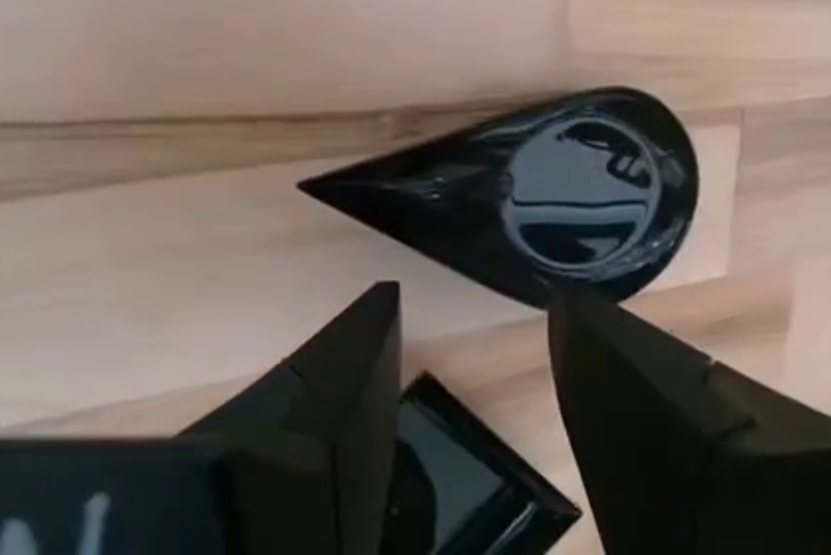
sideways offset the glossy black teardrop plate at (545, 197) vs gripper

1.6 cm right

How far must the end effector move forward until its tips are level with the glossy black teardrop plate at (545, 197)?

Roughly 2.9 cm

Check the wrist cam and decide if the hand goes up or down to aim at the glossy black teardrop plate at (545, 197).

Up

